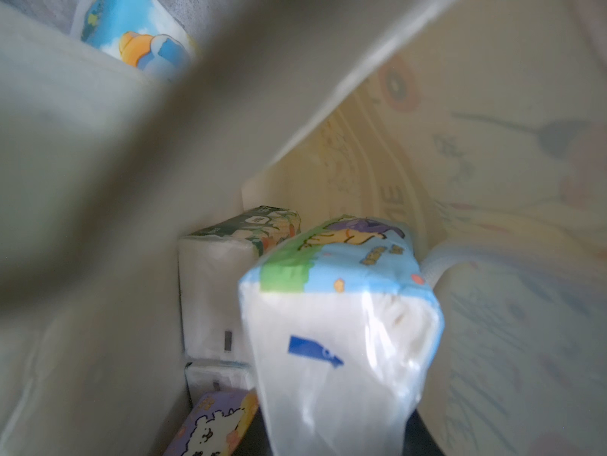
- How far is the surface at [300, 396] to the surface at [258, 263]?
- 3 cm.
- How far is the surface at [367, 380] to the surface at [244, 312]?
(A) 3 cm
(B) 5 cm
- (A) 3 cm
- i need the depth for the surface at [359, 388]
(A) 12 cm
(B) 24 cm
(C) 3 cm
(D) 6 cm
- (D) 6 cm
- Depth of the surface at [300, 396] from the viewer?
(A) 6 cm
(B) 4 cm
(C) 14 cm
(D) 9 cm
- (A) 6 cm
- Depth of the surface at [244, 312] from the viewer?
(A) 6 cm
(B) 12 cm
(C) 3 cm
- (A) 6 cm
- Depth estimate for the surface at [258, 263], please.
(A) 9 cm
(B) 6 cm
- (B) 6 cm
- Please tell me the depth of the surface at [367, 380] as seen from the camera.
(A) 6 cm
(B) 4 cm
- (A) 6 cm
